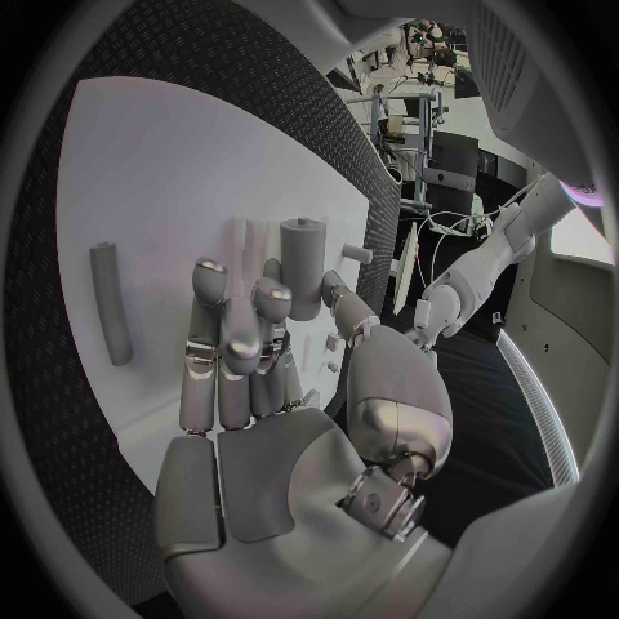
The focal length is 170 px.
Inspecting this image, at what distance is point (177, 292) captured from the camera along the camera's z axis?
0.092 metres

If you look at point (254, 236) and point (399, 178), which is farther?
point (399, 178)

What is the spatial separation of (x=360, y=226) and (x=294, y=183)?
0.599 ft

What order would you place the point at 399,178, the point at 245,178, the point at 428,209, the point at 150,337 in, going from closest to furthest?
the point at 150,337
the point at 245,178
the point at 399,178
the point at 428,209

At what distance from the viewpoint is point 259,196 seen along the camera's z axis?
0.122 m

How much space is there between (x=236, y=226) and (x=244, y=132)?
5.7 cm

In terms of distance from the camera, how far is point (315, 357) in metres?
0.268

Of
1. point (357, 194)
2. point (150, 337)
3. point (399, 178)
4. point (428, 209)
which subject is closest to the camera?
point (150, 337)

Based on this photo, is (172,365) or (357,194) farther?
(357,194)

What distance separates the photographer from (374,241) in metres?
0.387

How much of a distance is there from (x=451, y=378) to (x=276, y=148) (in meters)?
1.928

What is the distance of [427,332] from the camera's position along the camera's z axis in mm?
330

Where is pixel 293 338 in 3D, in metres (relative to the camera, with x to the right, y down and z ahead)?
(-0.014, 0.030, 0.209)

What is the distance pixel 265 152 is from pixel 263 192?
0.087ft

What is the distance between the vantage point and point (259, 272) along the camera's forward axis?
0.461 ft

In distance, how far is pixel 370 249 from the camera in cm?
37.4

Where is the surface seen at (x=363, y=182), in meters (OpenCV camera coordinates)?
(0.103, -0.180, 0.268)

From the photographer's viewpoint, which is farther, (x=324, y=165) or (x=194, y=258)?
(x=324, y=165)

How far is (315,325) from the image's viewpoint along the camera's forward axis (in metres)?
0.243

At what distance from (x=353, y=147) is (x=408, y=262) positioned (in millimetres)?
1236

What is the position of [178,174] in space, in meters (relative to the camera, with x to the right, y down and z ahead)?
(-0.073, -0.062, 0.073)

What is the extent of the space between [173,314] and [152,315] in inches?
0.54

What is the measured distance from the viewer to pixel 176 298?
0.092 m
